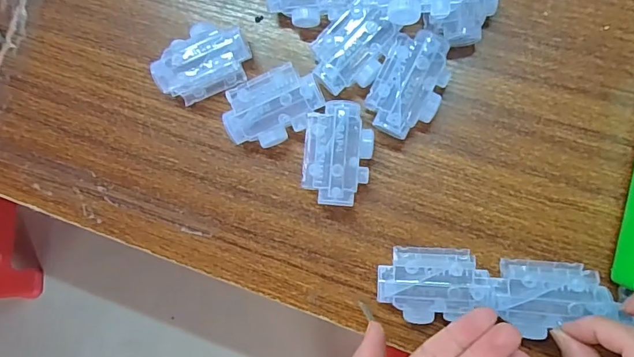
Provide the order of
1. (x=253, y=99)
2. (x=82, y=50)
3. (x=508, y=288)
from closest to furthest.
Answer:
1. (x=508, y=288)
2. (x=253, y=99)
3. (x=82, y=50)

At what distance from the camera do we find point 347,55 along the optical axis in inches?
11.65

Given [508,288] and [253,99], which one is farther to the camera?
[253,99]

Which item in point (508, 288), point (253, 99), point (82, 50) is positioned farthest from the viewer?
point (82, 50)

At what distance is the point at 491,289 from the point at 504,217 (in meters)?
0.053

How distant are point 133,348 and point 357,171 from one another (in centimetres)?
106.7

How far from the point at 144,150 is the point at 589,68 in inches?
12.73

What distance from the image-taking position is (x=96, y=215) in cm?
34.3

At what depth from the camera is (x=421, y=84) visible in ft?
0.949

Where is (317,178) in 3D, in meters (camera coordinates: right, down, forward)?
(0.001, 0.000, 0.293)

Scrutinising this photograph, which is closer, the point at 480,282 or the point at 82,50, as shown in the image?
the point at 480,282

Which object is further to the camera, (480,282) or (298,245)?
(298,245)

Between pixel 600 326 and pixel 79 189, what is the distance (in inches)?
14.24

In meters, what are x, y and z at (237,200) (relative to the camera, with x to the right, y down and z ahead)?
(-0.059, 0.016, 0.328)

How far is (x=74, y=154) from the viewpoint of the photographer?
34.8 centimetres

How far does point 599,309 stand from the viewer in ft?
0.868

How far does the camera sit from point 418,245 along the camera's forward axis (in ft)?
1.012

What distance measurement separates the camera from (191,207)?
13.14 inches

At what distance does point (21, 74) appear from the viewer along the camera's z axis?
0.357 meters

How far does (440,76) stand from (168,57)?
19.2cm

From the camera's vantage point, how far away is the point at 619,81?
29.4 cm

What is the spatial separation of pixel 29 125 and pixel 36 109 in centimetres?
1.4

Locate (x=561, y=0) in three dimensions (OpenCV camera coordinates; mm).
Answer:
(167, -121, 303)
